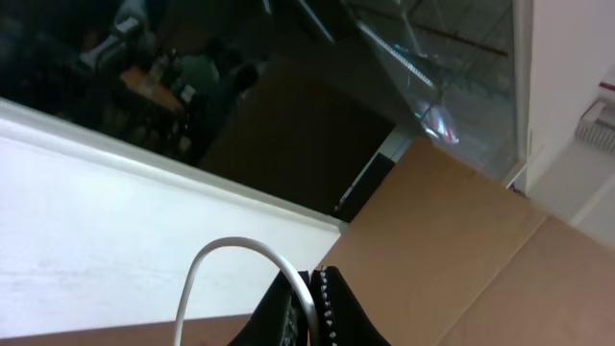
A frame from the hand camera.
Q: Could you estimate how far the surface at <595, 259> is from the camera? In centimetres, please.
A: Around 75.6 centimetres
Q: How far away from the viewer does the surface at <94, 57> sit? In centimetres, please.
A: Around 55.3 centimetres
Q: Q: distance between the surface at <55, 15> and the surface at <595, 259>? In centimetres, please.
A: Around 123.4 centimetres
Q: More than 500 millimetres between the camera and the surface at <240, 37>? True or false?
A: True
